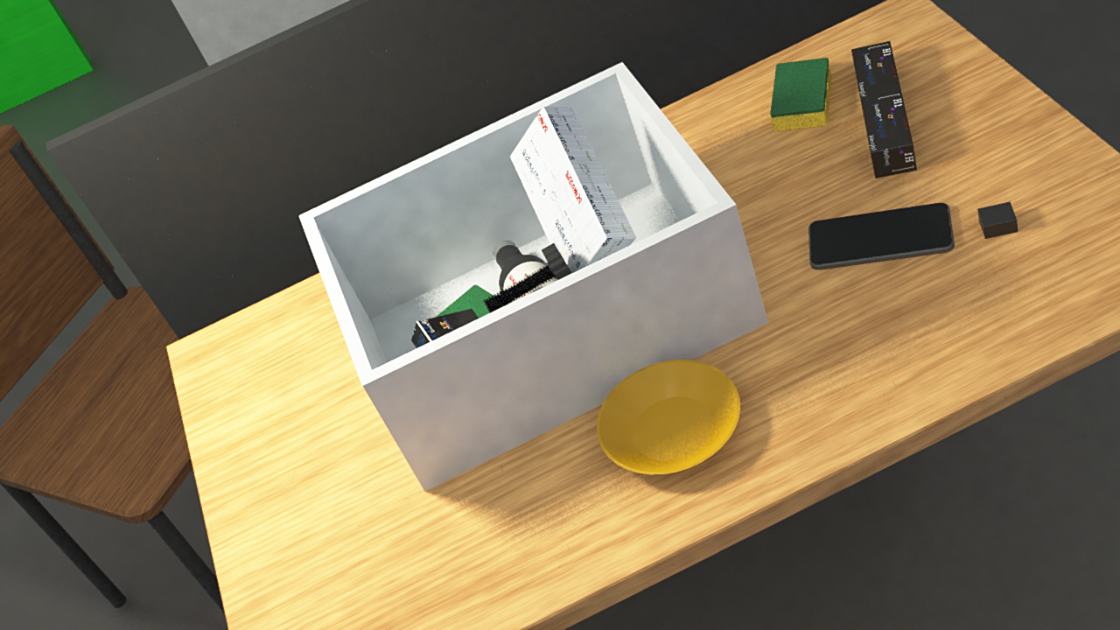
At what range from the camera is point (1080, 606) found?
212.5 cm

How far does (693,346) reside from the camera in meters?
1.47

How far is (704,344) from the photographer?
4.831 feet

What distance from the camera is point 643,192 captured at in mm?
1687

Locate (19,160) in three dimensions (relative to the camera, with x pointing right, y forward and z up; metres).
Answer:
(-0.900, 2.353, 0.257)

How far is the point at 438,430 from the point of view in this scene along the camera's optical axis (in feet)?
4.65

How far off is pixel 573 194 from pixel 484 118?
430mm

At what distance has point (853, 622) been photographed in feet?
7.27

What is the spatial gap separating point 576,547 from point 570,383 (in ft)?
0.57

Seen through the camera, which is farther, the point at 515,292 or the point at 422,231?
the point at 422,231

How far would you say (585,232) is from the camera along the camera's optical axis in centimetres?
145.4

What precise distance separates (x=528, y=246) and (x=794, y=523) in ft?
3.04

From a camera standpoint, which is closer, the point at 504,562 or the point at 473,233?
the point at 504,562

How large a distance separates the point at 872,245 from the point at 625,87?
32.2 centimetres

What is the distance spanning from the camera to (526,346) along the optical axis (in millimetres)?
1388

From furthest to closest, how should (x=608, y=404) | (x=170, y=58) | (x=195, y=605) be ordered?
1. (x=170, y=58)
2. (x=195, y=605)
3. (x=608, y=404)

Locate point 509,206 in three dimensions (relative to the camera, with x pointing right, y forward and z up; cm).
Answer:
(-5.8, 164.1, 12.6)
